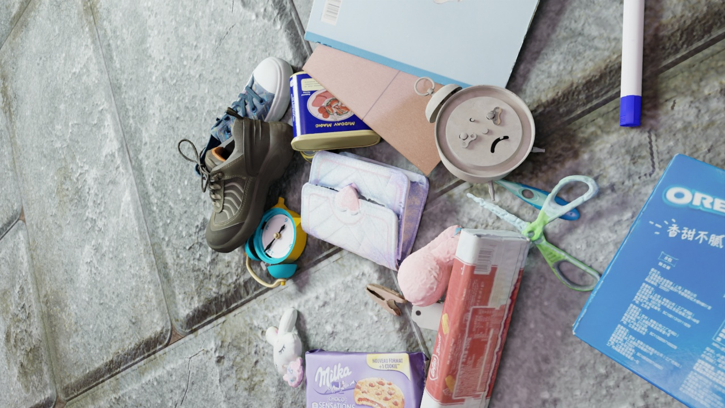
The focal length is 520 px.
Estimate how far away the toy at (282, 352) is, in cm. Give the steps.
Edges: (285, 310), (296, 387)
Real span ≈ 11.3 cm
Span in the image = sqrt((296 - 285)^2 + (387 - 310)^2) = 78 px
Depth = focal length * real span / span in the image = 520 * 11.3 / 78 = 75.3 cm
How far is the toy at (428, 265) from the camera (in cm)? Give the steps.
Edges: (447, 227), (428, 305)
Real span ≈ 9.3 cm
Span in the image = sqrt((447 - 428)^2 + (305 - 227)^2) = 80 px
Depth = focal length * real span / span in the image = 520 * 9.3 / 80 = 60.5 cm
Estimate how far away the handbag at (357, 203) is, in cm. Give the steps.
Edges: (301, 188), (418, 228)
Real span ≈ 16.1 cm
Span in the image = sqrt((418 - 301)^2 + (228 - 188)^2) = 124 px
Depth = focal length * real span / span in the image = 520 * 16.1 / 124 = 67.5 cm
